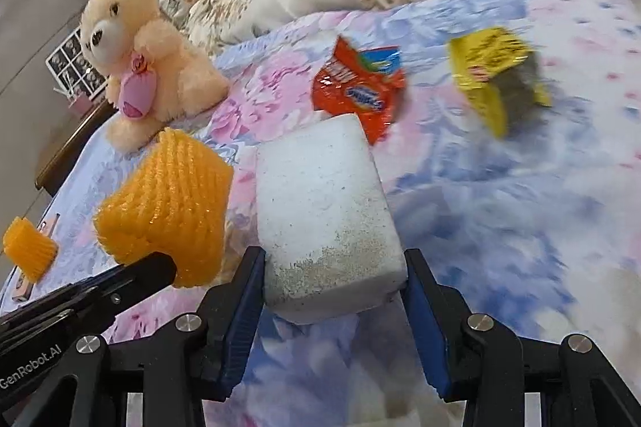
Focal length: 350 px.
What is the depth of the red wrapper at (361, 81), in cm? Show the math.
True span ≈ 5.6 cm
Endpoints: (327, 60), (400, 105)
Span in pixels = √((400 − 327)² + (105 − 60)²) = 86 px
Depth = focal length × true span / span in pixels = 350 × 5.6 / 86 = 22.8 cm
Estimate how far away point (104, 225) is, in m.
0.134
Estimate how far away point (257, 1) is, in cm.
66.9
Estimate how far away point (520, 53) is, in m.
0.146
